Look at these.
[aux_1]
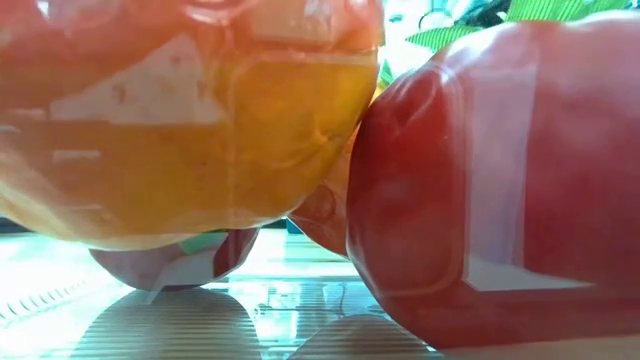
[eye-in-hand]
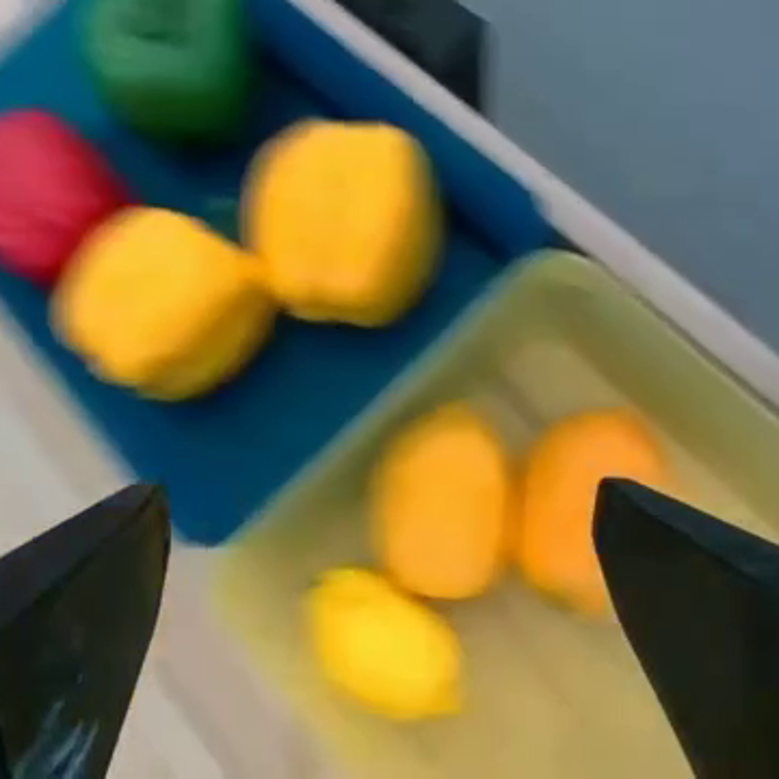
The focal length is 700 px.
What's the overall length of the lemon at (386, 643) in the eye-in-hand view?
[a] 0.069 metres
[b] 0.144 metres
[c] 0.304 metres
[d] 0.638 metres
a
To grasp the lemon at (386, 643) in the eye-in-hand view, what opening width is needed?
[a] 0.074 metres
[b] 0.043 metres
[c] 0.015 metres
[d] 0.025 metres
b
